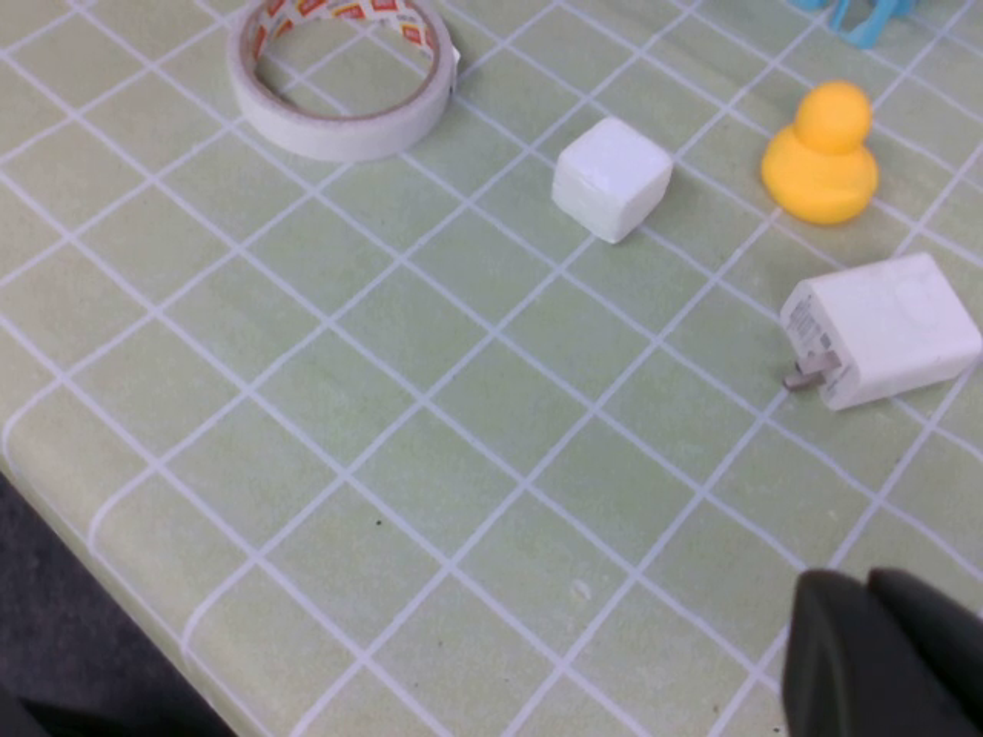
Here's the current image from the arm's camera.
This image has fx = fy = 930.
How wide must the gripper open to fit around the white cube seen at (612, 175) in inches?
Something like 1.7 inches.

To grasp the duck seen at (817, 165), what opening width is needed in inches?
1.8 inches

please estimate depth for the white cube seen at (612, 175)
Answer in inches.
The white cube seen at (612, 175) sits about 14.5 inches away.

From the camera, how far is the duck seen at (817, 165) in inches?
It's 15.1 inches away.

